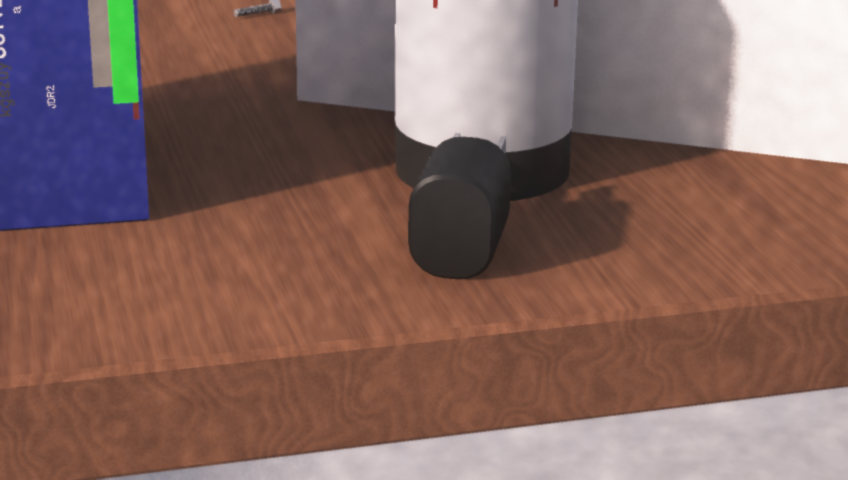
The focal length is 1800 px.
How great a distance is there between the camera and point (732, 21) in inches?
21.01

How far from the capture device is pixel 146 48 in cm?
63.5

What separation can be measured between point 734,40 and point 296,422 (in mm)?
190

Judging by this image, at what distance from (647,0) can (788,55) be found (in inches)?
1.76

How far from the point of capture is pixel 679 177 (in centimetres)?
52.8

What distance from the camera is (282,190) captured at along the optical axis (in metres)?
0.515

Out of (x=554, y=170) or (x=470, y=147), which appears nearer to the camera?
(x=470, y=147)

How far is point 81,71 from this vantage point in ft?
1.551

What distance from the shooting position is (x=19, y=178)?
1.578 ft

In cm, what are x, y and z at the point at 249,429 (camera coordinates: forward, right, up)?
(43.1, -4.2, -4.5)

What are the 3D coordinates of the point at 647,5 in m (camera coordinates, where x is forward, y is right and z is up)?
(0.540, 0.067, 0.070)

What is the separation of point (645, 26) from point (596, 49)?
0.017m

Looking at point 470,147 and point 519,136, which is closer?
point 470,147

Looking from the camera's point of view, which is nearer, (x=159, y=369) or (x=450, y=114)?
(x=159, y=369)

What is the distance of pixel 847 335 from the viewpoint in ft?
1.526

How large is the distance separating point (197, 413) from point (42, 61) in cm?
10.8

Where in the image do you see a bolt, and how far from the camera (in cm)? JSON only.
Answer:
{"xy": [270, 7], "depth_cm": 67.3}

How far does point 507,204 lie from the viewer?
47.5 centimetres
